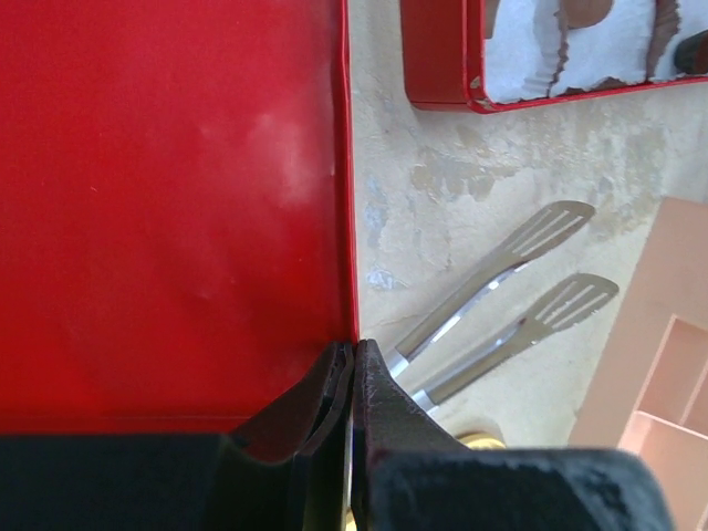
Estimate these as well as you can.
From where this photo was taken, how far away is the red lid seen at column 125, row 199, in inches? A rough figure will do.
The camera is 6 inches from the red lid seen at column 125, row 199.

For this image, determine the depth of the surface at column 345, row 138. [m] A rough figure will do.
It's 0.16 metres away.

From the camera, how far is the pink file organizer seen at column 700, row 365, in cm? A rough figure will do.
Approximately 33 centimetres.

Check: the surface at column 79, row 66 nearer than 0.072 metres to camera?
No.

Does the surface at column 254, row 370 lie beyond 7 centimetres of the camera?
Yes.

